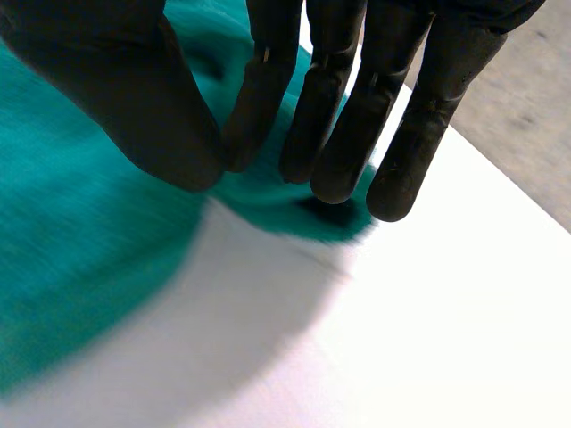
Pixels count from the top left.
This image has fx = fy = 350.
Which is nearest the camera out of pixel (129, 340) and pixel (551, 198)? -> pixel (129, 340)
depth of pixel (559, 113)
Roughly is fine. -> approximately 20 inches
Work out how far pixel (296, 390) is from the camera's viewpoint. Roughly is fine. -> approximately 5 inches
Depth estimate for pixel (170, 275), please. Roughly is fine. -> approximately 5 inches
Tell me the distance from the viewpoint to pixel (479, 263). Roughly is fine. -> approximately 11 inches
